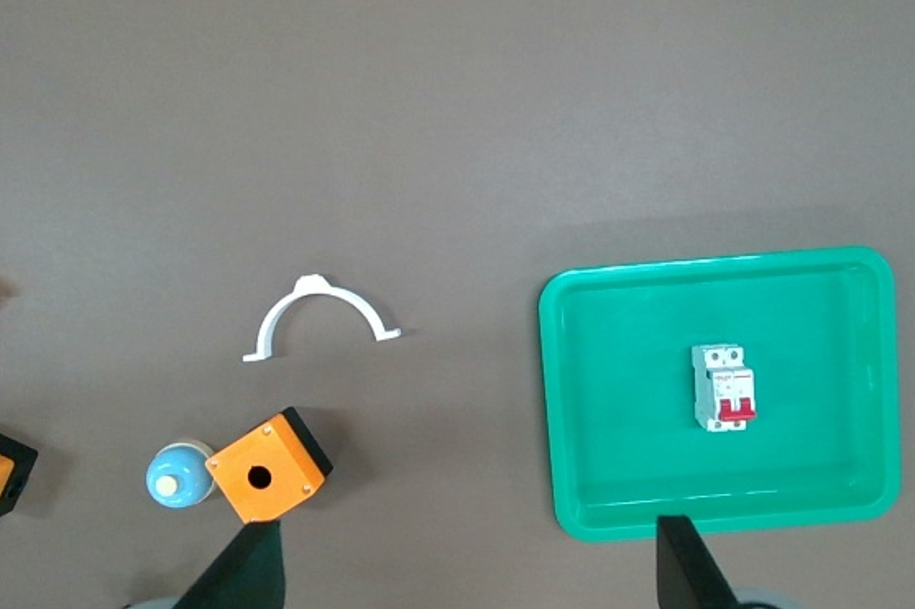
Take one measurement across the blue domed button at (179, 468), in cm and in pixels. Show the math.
Physical size ≈ 6.0 cm
Edges: (178, 442), (181, 506)
Apparent size = sqrt((181 - 178)^2 + (506 - 442)^2) = 64 px
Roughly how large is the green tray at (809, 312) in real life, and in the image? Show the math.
Physical size ≈ 32.7 cm
Edges: (548, 408), (896, 380)
Apparent size = sqrt((896 - 548)^2 + (408 - 380)^2) = 349 px
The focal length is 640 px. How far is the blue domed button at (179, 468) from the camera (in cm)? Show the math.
Depth = focal length * physical size / apparent size = 640 * 6.0 / 64 = 60.0 cm
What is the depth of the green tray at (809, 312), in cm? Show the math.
Depth = focal length * physical size / apparent size = 640 * 32.7 / 349 = 60.0 cm
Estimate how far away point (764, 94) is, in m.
0.60
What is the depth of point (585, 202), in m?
0.61
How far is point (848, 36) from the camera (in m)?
0.59
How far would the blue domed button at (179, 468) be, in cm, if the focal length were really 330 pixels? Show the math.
Depth = focal length * physical size / apparent size = 330 * 6.0 / 64 = 30.9 cm
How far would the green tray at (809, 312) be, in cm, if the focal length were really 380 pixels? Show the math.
Depth = focal length * physical size / apparent size = 380 * 32.7 / 349 = 35.6 cm
